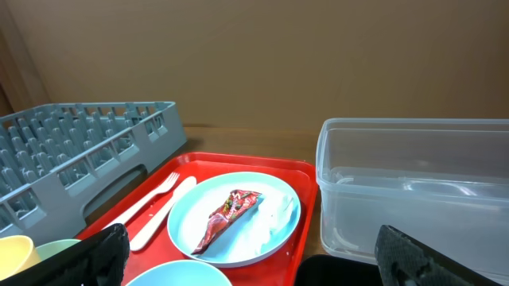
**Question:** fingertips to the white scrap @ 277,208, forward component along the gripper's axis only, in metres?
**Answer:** 0.229 metres

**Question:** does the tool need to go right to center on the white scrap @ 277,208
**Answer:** Yep

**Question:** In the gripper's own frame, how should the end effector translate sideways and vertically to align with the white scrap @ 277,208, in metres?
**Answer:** Right by 0.036 metres, then down by 0.172 metres

